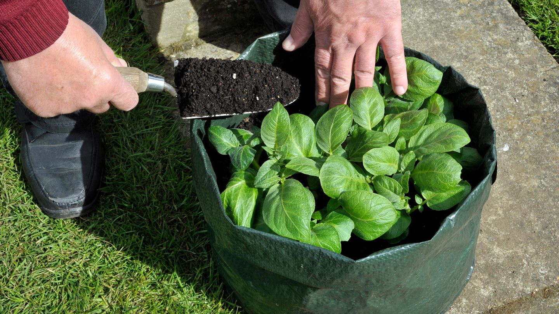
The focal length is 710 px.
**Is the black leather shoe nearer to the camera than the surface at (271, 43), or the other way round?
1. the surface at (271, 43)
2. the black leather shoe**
1

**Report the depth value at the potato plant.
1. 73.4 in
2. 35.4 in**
2

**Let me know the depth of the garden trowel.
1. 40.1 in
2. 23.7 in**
1

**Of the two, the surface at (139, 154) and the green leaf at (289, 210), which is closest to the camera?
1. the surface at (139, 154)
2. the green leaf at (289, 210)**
2

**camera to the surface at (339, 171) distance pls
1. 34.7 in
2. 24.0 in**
1

